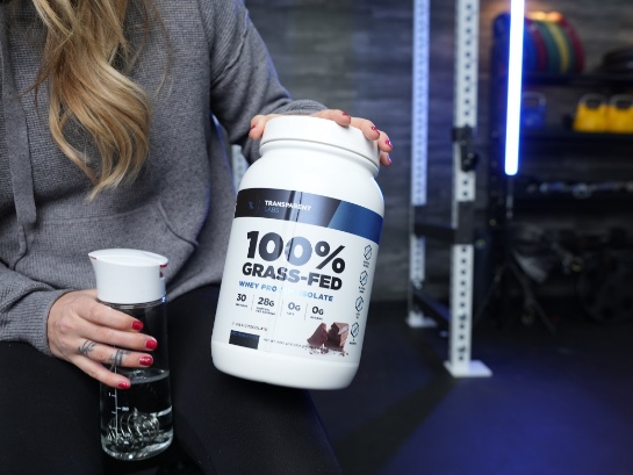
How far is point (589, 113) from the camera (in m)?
3.491
